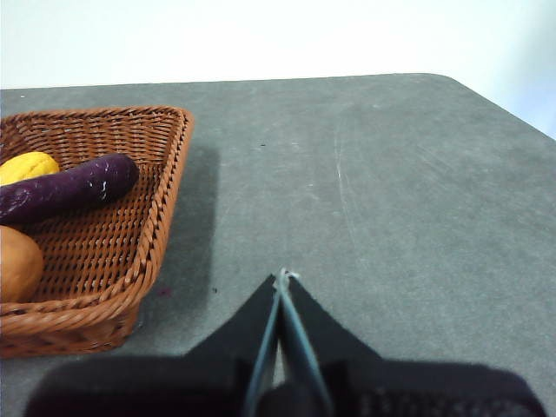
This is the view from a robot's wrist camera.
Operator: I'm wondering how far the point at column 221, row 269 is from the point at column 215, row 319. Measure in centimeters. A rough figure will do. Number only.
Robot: 5
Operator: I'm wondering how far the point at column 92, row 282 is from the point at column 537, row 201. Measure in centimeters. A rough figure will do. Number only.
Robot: 40
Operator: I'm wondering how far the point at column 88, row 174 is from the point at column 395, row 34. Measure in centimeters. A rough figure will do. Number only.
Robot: 57
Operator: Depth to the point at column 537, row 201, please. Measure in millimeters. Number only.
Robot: 380
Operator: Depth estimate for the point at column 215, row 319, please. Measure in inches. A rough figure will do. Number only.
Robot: 10
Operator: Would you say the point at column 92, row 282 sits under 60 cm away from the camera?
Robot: Yes
